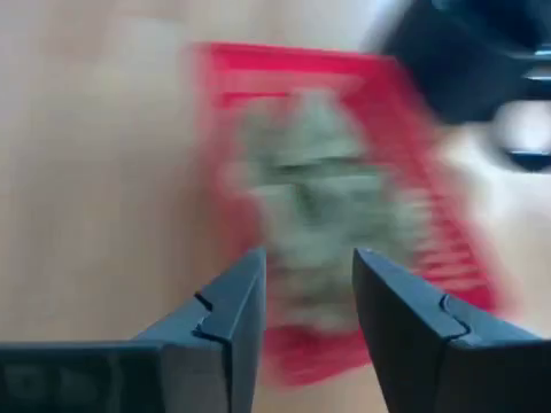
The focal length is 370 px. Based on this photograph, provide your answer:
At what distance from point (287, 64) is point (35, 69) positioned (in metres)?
0.138

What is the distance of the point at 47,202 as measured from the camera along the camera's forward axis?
175 mm

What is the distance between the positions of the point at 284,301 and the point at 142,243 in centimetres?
7.3

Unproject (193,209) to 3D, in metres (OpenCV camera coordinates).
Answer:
(-0.043, 0.001, 0.197)

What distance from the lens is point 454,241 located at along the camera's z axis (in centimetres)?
18.0

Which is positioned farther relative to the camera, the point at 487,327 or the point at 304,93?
the point at 304,93

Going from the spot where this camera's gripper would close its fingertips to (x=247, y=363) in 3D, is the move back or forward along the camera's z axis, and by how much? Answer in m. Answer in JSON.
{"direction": "back", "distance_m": 0.034}

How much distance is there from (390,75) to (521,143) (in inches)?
7.72

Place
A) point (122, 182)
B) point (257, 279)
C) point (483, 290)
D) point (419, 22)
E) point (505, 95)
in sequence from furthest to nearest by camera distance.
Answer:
point (505, 95) → point (419, 22) → point (122, 182) → point (483, 290) → point (257, 279)

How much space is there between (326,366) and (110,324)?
92 millimetres

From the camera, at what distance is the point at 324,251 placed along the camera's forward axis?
172 millimetres

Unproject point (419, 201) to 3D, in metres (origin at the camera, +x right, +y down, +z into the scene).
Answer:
(0.073, -0.003, 0.189)

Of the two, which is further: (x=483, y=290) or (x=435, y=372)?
(x=483, y=290)

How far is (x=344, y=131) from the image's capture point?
0.204 m

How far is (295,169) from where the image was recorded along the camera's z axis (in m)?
0.185

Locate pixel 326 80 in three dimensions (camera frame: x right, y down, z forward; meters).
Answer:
(0.029, -0.071, 0.210)

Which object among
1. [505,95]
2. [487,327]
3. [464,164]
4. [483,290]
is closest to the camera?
[487,327]

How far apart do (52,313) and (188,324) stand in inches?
4.77

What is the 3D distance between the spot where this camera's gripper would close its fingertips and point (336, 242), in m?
0.067

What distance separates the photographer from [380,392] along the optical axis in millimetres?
183

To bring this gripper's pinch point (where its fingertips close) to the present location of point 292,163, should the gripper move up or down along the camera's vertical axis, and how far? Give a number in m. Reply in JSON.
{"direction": "up", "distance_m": 0.039}

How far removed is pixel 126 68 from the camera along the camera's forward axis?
22.6 cm

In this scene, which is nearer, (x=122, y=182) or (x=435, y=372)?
(x=435, y=372)

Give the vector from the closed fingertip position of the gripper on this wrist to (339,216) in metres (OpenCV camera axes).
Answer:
(0.018, -0.013, 0.071)

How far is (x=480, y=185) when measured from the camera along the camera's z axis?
0.284 m

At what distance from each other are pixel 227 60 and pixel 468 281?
157 mm

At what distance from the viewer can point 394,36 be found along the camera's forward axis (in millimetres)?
236
